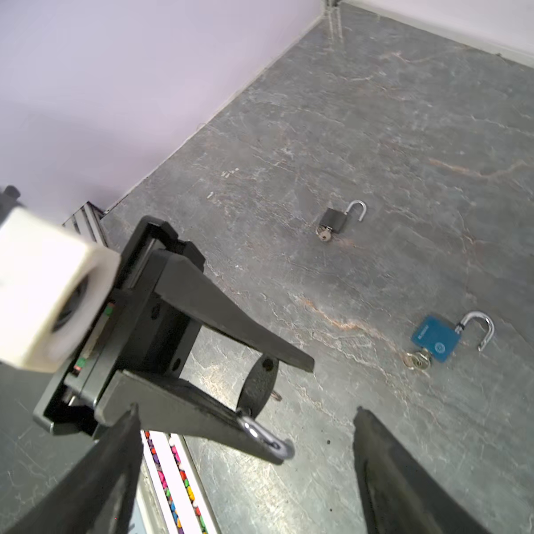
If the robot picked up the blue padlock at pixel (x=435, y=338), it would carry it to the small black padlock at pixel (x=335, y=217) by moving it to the left in the frame.
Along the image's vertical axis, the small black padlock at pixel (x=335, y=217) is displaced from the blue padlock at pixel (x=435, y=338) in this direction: up.
